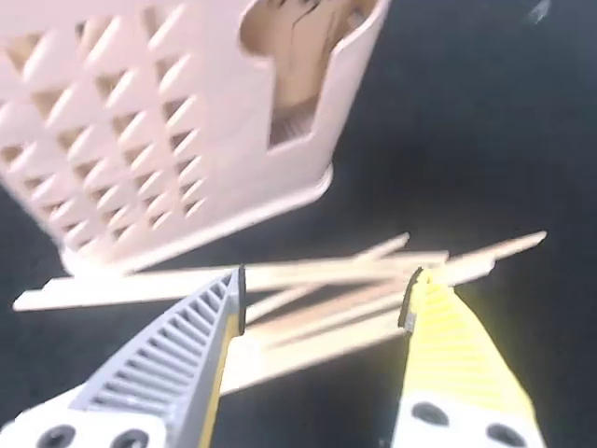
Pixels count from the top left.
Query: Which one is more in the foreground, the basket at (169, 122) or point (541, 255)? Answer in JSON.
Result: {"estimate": "basket at (169, 122)"}
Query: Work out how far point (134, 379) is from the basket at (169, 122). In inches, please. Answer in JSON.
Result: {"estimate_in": 4.0}
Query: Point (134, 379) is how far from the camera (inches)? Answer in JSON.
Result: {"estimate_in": 3.3}
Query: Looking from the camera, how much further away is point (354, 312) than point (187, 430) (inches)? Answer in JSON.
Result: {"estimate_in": 5.8}
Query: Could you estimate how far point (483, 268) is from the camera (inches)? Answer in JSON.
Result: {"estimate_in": 9.7}
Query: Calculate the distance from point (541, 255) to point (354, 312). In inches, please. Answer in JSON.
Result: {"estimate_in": 4.9}
